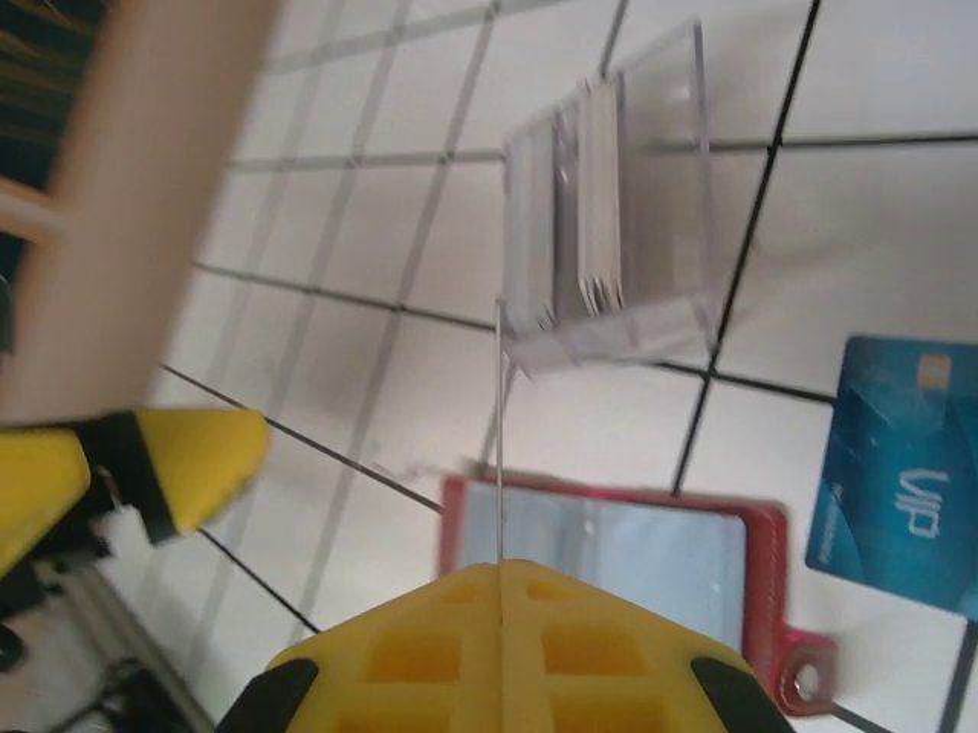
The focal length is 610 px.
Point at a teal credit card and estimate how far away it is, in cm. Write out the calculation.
Location: (894, 523)
Endpoints: (891, 591), (911, 341)
Size in the image = sqrt((911 - 891)^2 + (591 - 341)^2) = 251 px
True size ≈ 8.4 cm
Depth = focal length * true size / size in the image = 610 * 8.4 / 251 = 20.4 cm
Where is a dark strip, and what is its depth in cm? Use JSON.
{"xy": [949, 709], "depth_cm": 18.0}
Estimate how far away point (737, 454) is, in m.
0.234
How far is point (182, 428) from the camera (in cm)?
25.4
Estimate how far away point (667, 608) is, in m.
0.230
